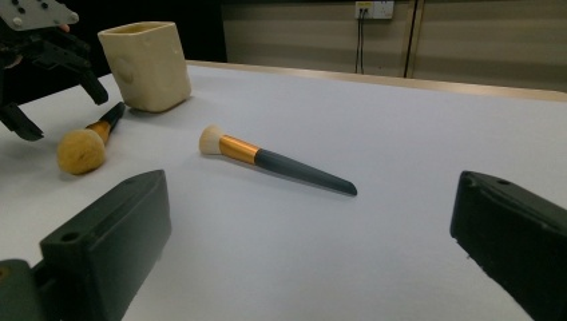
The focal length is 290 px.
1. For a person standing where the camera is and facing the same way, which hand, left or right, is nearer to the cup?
left
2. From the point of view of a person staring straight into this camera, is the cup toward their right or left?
right
